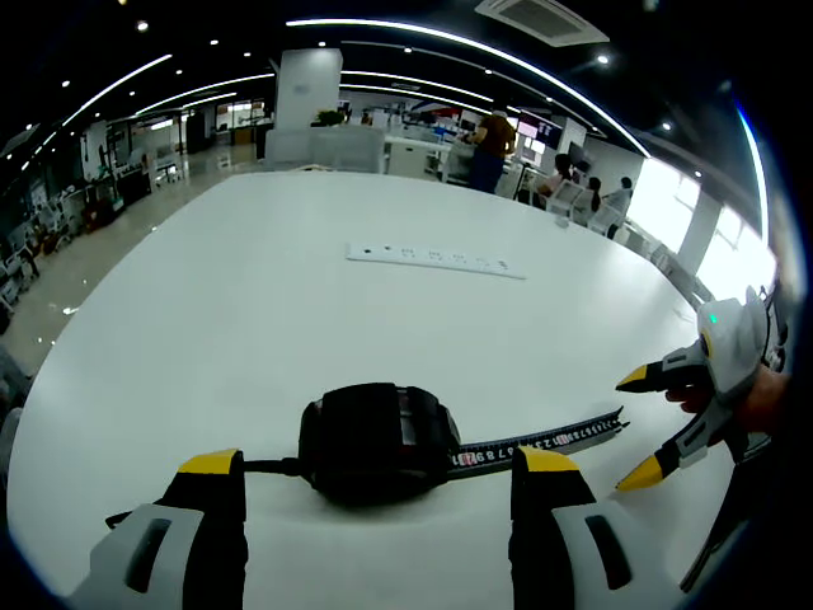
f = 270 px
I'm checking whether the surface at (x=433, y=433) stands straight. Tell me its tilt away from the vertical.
61 degrees
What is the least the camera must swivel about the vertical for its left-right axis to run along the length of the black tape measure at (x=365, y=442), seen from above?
6 degrees
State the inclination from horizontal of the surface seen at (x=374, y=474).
88 degrees
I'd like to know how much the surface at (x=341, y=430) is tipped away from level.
32 degrees
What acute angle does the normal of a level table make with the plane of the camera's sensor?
38 degrees
